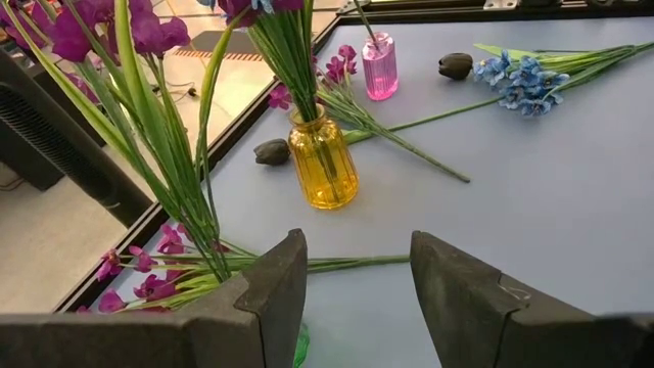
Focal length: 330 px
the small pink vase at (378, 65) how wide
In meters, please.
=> 0.045 meters
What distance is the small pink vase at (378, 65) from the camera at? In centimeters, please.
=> 46.1 centimeters
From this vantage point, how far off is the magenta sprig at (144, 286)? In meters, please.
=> 0.304 meters
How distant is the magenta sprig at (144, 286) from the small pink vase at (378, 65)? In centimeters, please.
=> 38.7 centimeters
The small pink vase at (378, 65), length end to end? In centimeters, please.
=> 9.3 centimeters
